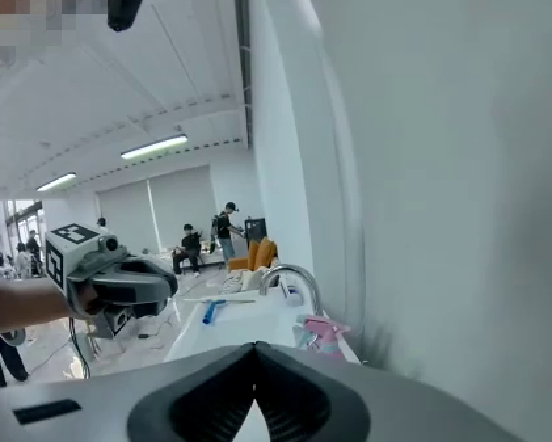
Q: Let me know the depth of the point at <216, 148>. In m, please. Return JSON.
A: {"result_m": 3.635}
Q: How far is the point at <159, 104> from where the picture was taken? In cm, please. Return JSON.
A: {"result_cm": 221.7}
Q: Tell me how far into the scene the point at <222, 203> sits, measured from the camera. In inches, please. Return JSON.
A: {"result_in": 144.5}
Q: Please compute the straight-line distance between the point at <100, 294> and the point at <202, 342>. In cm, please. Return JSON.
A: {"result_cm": 50.1}
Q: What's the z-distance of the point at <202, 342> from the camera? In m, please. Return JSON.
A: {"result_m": 0.558}
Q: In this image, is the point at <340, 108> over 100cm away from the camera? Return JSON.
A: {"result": false}
